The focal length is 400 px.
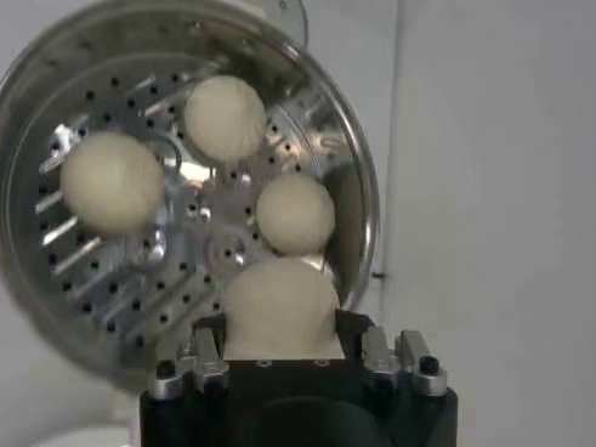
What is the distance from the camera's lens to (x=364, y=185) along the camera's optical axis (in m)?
0.364

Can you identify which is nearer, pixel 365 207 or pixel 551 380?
pixel 365 207

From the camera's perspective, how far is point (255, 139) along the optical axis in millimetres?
356

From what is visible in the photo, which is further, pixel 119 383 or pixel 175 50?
pixel 175 50

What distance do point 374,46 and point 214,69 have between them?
0.420 metres

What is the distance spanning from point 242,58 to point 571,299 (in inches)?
15.55

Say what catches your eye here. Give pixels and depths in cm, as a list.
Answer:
- perforated tray [106, 286]: 30.1 cm

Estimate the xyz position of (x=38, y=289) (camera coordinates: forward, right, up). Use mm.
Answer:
(271, -187, -47)

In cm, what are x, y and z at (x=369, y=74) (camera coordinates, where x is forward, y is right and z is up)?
(69.0, 11.9, 25.1)

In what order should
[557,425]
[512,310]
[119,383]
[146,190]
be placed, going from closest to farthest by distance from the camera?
[119,383] → [146,190] → [557,425] → [512,310]

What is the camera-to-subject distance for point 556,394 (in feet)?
1.309

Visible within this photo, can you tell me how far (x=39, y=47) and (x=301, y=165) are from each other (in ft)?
0.785

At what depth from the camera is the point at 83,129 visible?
314mm

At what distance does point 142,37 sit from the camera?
12.78 inches

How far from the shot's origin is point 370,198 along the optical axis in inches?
14.17

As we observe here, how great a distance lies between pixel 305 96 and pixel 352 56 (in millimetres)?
354

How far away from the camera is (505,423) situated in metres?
0.429

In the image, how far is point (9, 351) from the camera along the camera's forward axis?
376mm
